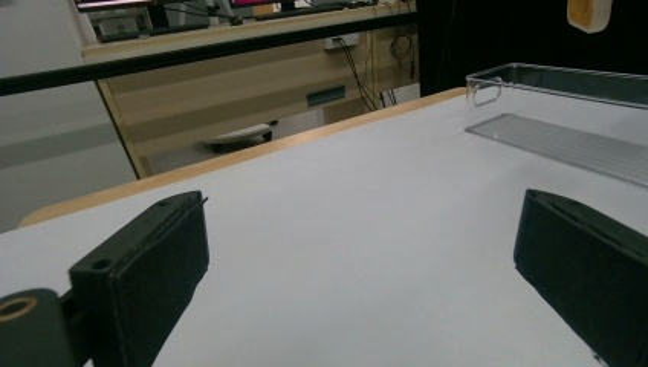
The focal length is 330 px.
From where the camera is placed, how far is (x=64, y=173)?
122.5 centimetres

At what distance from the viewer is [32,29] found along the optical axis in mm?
1020

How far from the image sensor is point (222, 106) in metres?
1.428

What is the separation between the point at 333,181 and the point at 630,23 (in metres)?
0.939

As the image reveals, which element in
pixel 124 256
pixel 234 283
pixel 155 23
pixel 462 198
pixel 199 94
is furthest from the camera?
pixel 155 23

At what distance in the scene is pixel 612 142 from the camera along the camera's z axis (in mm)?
320

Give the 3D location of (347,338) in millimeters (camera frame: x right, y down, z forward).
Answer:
(14, 94, 201)

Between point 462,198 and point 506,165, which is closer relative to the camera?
point 462,198

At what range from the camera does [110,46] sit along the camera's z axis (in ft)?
3.770

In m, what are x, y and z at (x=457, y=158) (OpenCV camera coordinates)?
(0.156, -0.030, 0.389)

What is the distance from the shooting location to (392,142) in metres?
0.449

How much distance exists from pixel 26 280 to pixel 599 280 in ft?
1.261

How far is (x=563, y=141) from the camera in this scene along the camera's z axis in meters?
0.357

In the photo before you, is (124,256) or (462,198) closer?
(124,256)

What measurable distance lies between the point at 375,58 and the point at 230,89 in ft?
2.392

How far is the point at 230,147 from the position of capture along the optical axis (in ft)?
6.937

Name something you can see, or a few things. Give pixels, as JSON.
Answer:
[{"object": "phone case", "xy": [589, 14]}]

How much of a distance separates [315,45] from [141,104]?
2.549 feet
